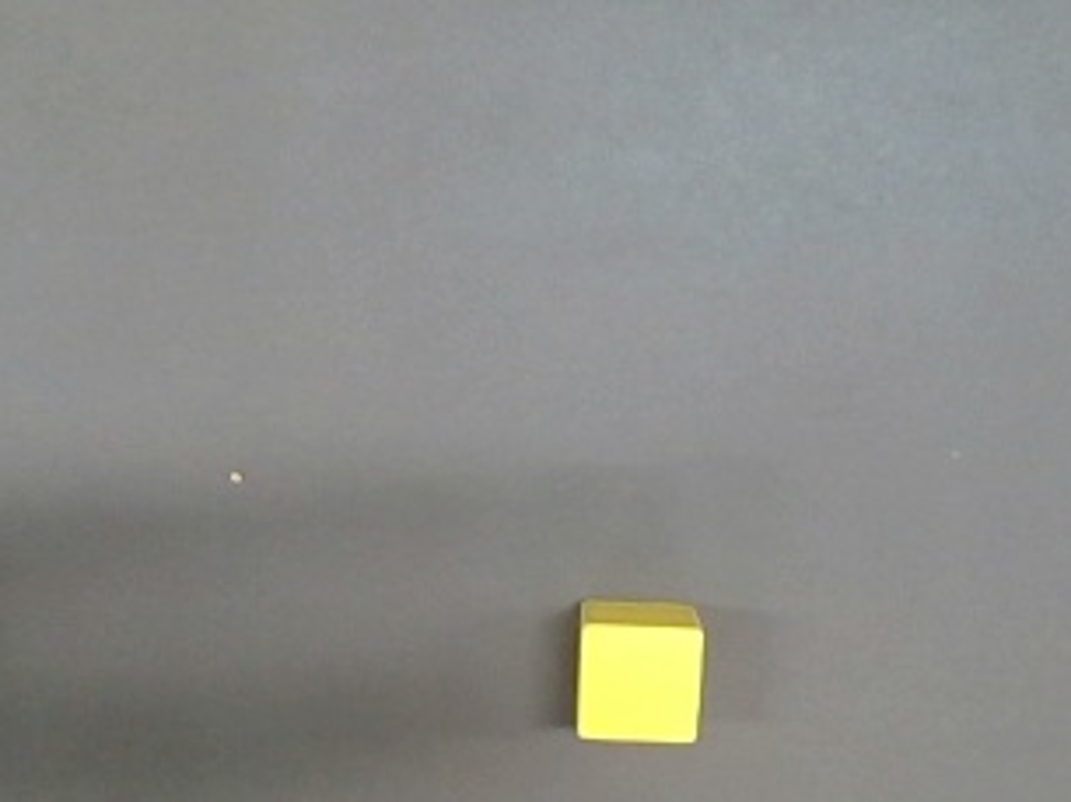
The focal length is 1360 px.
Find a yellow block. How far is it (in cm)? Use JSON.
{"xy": [642, 656], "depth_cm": 54.7}
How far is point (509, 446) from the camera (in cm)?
57.9
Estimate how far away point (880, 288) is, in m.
0.564
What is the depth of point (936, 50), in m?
0.546
